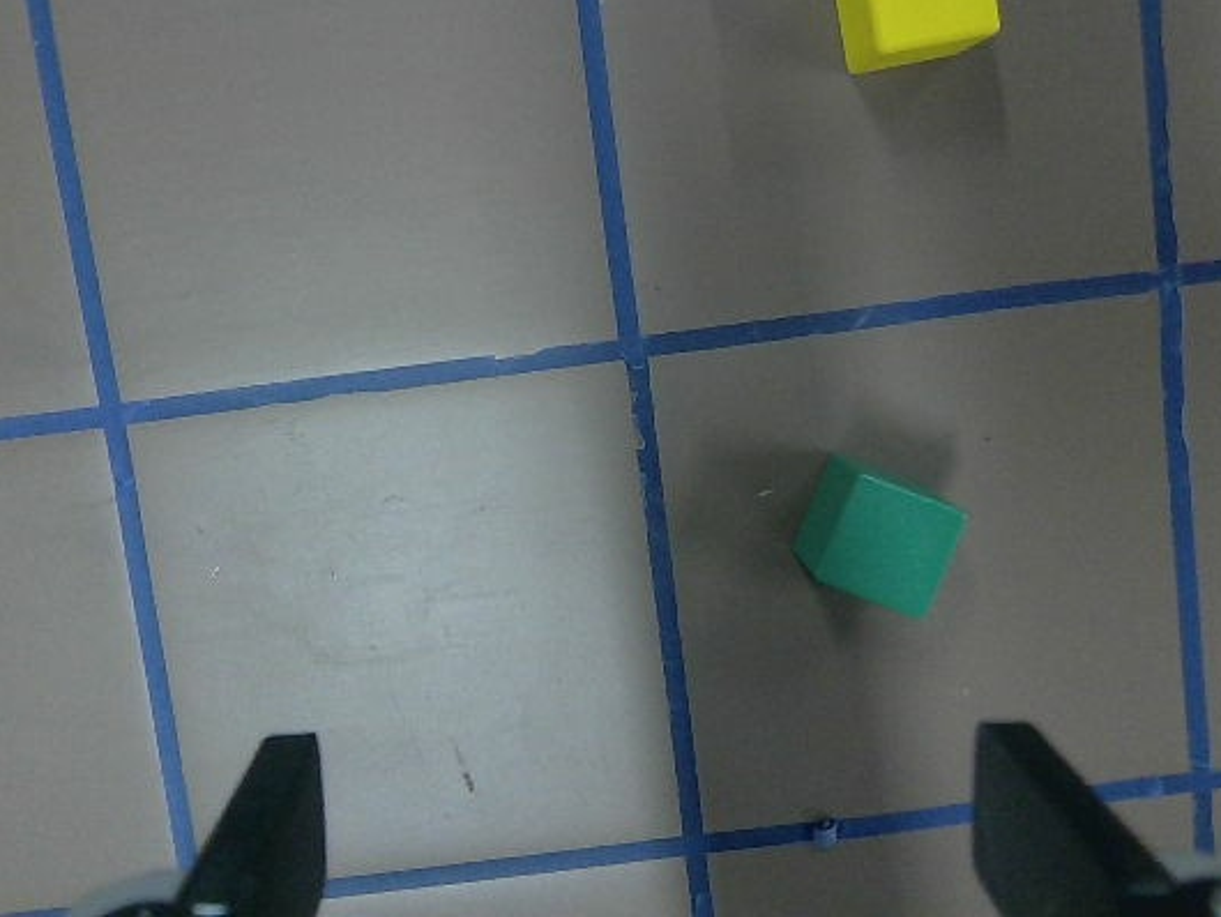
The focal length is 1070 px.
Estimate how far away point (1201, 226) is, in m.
0.476
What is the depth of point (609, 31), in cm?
46.9
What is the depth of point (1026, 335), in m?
0.481
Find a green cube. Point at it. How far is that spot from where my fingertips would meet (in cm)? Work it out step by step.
Where the fingertips would meet: pixel (639, 750), depth ≈ 16.0 cm
Green cube: pixel (878, 537), depth ≈ 44.9 cm
Ahead = object depth - fingertip depth = 44.9 - 16.0 = 28.9 cm
Right of the fingertips ≈ 12.2 cm
Down from the fingertips ≈ 1.6 cm
Total distance = sqrt(ahead^2 + right^2 + down^2) = sqrt(28.9^2 + 12.2^2 + 1.6^2) = 31.4 cm
